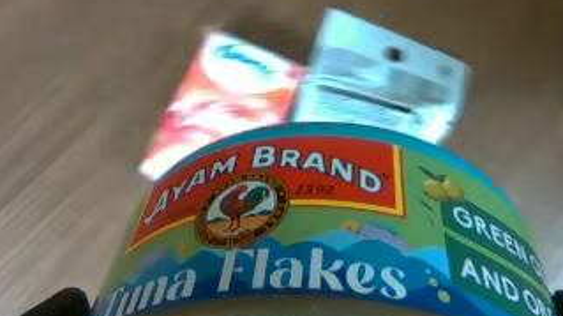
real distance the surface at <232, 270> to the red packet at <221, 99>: 19.4 centimeters.
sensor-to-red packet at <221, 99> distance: 26.0 centimeters.
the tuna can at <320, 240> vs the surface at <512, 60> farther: The surface at <512, 60>.
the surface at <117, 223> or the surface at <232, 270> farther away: The surface at <117, 223>.
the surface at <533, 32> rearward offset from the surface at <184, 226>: 23.6 centimeters.
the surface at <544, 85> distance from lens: 31.4 centimeters.
